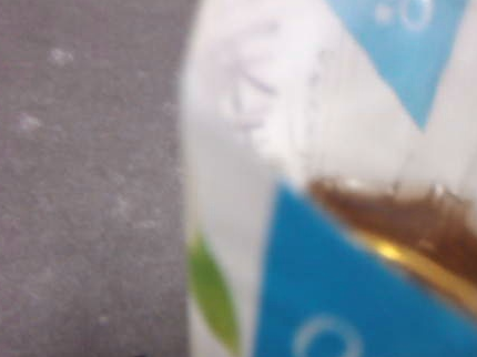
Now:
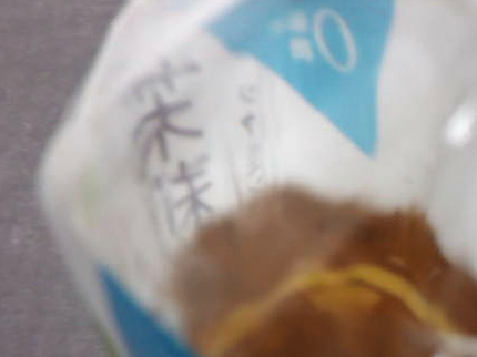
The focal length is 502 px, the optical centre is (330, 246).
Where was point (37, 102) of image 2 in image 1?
out of view
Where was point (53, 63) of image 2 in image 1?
out of view
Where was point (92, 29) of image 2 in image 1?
out of view
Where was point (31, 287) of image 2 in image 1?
out of view
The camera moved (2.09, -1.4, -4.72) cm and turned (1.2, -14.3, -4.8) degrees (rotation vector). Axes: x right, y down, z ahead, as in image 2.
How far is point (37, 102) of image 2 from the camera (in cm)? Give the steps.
In image 1: out of view, so can't triangulate
Depth by eye ~ 40.8 cm
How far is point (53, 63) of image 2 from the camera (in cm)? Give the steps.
In image 1: out of view, so can't triangulate
Depth by eye ~ 45.2 cm
